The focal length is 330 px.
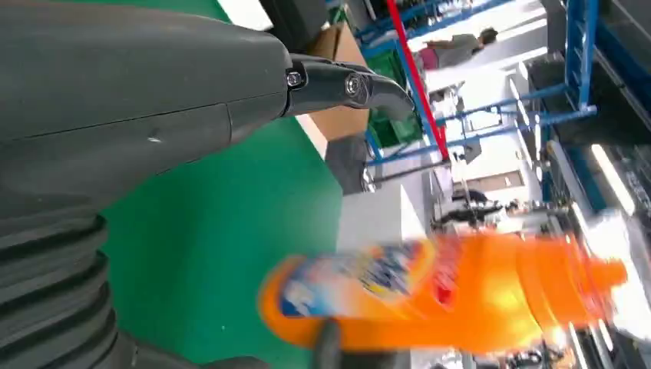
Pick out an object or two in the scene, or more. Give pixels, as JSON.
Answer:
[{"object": "raised bottle", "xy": [453, 293]}]

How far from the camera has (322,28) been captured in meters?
0.91

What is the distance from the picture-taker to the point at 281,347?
58.0 cm
